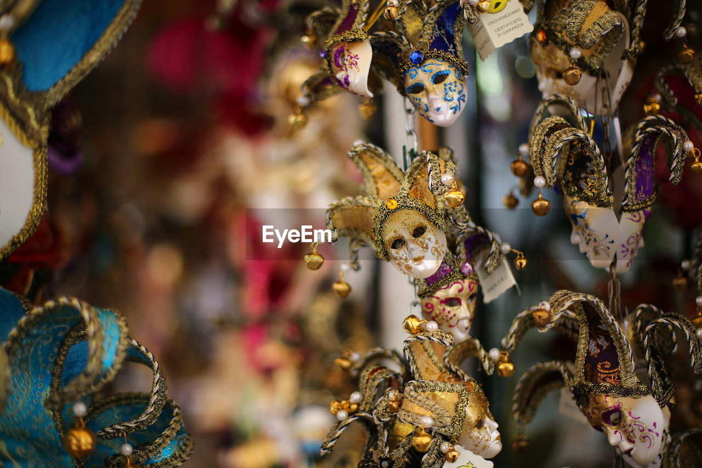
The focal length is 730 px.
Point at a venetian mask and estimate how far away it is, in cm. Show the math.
Location: (587, 82)
Endpoints: (536, 71), (630, 78)
Span in the image = sqrt((630 - 536)^2 + (78 - 71)^2) = 94 px
True span ≈ 6.3 cm
Distance = focal length * true span / span in the image = 730 * 6.3 / 94 = 48.9 cm
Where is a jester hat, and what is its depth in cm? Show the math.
Location: (388, 195)
Endpoints: (328, 227), (451, 163)
Span in the image = sqrt((451 - 328)^2 + (227 - 163)^2) = 139 px
True span ≈ 8.7 cm
Distance = focal length * true span / span in the image = 730 * 8.7 / 139 = 45.7 cm
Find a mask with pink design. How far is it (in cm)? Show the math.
Location: (594, 180)
Endpoints: (561, 97), (638, 249)
Span in the image = sqrt((638 - 561)^2 + (249 - 97)^2) = 170 px
True span ≈ 11.1 cm
Distance = focal length * true span / span in the image = 730 * 11.1 / 170 = 47.7 cm
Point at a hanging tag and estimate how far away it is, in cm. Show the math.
Location: (495, 280)
Endpoints: (483, 302), (509, 264)
Span in the image = sqrt((509 - 483)^2 + (302 - 264)^2) = 46 px
True span ≈ 3.0 cm
Distance = focal length * true span / span in the image = 730 * 3.0 / 46 = 47.6 cm
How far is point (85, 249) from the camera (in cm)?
63.4
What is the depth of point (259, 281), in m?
0.65
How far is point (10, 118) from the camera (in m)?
0.42
